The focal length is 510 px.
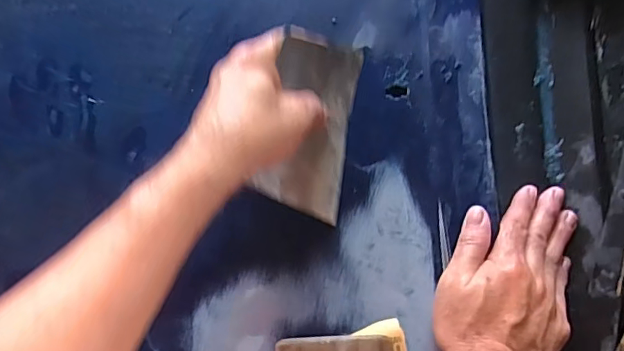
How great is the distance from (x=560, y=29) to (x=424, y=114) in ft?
0.540

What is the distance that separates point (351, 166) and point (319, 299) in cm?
11.6

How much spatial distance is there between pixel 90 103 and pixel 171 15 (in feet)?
0.364

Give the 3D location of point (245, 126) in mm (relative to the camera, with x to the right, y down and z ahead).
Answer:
(-43, -31, 328)

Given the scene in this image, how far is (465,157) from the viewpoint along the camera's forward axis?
1.423 ft

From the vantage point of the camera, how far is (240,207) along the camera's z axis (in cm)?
44.6

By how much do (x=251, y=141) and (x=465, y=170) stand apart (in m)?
0.199

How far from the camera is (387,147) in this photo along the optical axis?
0.439m

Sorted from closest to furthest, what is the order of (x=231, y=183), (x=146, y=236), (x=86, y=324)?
1. (x=86, y=324)
2. (x=146, y=236)
3. (x=231, y=183)

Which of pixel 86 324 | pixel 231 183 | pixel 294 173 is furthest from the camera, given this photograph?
pixel 294 173

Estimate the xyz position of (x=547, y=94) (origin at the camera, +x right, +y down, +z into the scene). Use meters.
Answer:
(0.219, -0.075, 0.478)

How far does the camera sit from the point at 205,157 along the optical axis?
31.1cm

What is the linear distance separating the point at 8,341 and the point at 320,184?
0.248 metres

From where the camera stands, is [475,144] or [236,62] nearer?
[236,62]

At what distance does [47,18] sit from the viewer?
47.7cm

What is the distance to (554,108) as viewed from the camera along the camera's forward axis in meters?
0.475

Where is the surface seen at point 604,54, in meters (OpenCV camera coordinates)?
(0.260, -0.107, 0.459)

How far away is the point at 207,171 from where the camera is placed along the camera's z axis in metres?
0.308

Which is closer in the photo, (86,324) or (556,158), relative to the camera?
(86,324)

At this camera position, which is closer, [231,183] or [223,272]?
[231,183]

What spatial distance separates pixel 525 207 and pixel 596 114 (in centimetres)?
10.9

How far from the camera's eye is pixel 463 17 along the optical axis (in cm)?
45.1

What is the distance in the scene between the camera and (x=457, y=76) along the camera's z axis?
1.451 feet
